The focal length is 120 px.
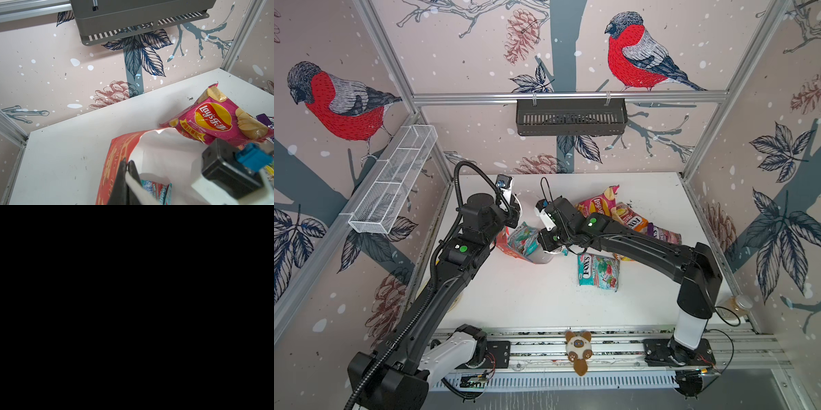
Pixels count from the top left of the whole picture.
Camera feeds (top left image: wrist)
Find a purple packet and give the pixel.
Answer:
[265, 122]

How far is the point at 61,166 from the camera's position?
1.307 feet

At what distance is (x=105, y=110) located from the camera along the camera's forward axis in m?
0.57

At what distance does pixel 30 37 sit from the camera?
1.090 ft

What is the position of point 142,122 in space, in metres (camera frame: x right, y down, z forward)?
(0.023, 0.081, 0.517)

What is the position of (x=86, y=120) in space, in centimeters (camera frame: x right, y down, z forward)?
(-24.0, 7.9, 53.5)

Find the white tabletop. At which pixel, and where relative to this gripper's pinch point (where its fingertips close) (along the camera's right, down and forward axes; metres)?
(69, 150), offset (-0.258, 0.129, 0.341)

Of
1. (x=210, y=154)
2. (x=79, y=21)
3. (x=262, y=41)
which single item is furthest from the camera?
(x=262, y=41)

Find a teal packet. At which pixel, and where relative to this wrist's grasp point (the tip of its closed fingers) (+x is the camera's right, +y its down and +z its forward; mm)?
(155, 190), offset (51, 138, 178)

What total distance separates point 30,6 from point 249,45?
961mm

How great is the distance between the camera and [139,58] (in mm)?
541

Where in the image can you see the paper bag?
(117, 152)

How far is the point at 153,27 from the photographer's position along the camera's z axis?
31.8 centimetres

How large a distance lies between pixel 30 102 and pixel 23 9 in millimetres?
320

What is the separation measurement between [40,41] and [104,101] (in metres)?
0.34

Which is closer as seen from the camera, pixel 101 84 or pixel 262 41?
pixel 101 84

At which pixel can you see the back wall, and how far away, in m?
(34, 71), 0.388 m

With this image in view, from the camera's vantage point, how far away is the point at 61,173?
15.01 inches

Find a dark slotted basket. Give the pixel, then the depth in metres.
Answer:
(140, 19), 0.286 metres

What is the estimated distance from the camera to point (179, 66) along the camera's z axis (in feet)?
2.19

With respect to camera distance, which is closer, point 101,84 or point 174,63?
point 101,84

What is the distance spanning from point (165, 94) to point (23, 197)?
2.196 ft

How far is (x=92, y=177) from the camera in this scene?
1.225 feet
